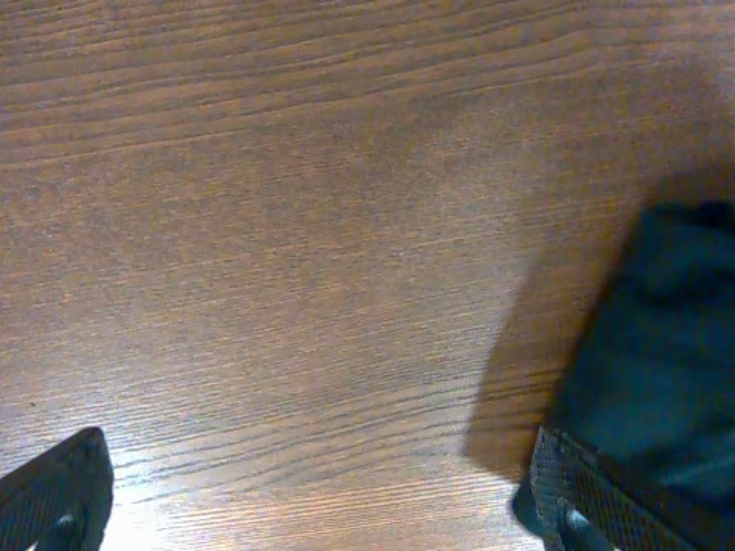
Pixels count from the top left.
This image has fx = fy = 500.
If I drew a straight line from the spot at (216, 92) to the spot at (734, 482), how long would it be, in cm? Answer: Just about 28.1 centimetres.
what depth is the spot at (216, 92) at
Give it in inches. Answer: Roughly 8.1 inches.
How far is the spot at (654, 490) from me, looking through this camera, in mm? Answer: Roughly 70 millimetres from the viewpoint.
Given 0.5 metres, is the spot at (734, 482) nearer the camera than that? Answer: yep
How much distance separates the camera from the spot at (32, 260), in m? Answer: The camera is 0.213 metres from the spot at (32, 260).
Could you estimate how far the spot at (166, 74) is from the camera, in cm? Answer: The camera is 20.4 centimetres from the spot at (166, 74).
